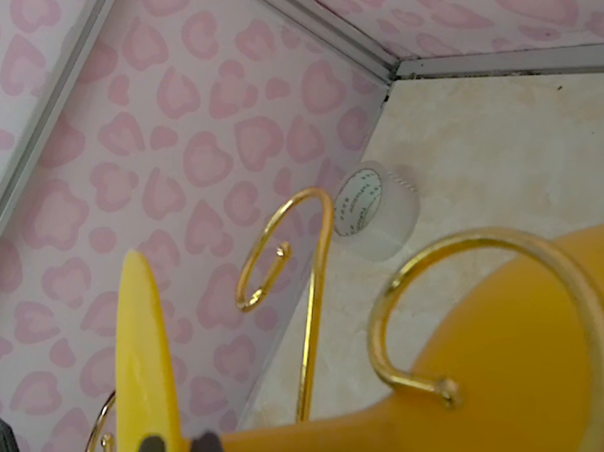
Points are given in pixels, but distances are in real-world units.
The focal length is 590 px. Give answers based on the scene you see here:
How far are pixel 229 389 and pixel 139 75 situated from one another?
0.436 metres

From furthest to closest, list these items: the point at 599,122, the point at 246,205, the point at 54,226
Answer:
the point at 246,205
the point at 54,226
the point at 599,122

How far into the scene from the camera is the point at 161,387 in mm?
95

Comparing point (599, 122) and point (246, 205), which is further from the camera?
point (246, 205)

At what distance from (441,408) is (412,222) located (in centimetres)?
54.8

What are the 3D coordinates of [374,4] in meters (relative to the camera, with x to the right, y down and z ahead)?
(0.083, -0.254, 0.717)

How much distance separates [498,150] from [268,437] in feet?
1.806

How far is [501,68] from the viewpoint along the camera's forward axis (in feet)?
2.214

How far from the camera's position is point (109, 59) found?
0.694m

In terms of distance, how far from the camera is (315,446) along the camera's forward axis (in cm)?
12.6

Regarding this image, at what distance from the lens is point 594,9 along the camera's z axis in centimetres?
54.9

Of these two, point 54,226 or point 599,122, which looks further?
point 54,226

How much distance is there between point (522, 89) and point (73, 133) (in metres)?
0.506

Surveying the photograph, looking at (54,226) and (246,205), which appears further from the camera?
(246,205)

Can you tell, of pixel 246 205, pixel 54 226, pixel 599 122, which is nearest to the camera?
pixel 599 122

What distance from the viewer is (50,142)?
2.238 feet

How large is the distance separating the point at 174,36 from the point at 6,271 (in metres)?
0.357

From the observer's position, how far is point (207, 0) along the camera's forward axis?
29.00 inches

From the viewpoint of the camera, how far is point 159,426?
0.302ft

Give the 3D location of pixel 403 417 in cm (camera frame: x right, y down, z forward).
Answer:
(1.9, 3.6, 13.4)

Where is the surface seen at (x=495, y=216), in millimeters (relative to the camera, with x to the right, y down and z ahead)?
(170, -13, 597)

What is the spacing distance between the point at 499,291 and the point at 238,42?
26.77 inches

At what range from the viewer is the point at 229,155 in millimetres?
798
